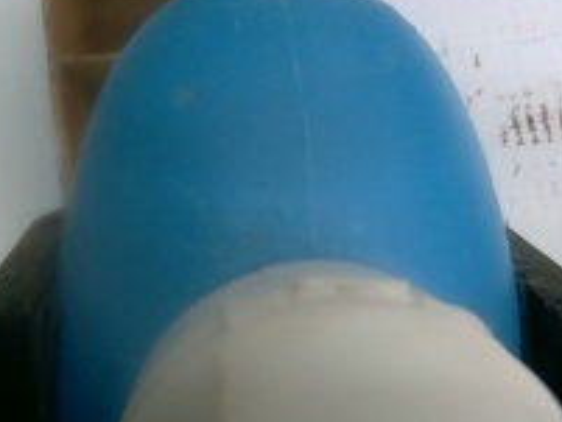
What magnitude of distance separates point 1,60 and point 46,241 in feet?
1.305

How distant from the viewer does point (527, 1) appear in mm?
476

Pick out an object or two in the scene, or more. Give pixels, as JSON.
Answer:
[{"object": "white cap", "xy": [336, 415]}]

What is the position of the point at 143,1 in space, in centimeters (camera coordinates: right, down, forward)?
(-10.2, -15.5, 43.8)

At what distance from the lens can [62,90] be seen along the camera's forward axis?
289 mm

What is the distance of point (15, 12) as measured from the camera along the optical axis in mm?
436

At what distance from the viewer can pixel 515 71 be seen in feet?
1.568

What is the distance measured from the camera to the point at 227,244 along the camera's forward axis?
0.077 m

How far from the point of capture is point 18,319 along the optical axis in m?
0.078

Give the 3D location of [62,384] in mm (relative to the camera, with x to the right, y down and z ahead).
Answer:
(-31, 25, 84)

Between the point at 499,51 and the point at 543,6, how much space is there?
0.153 ft

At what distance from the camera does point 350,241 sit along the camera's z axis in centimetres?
7.8

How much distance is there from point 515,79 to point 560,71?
3.4cm

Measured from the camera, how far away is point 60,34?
30.5 centimetres
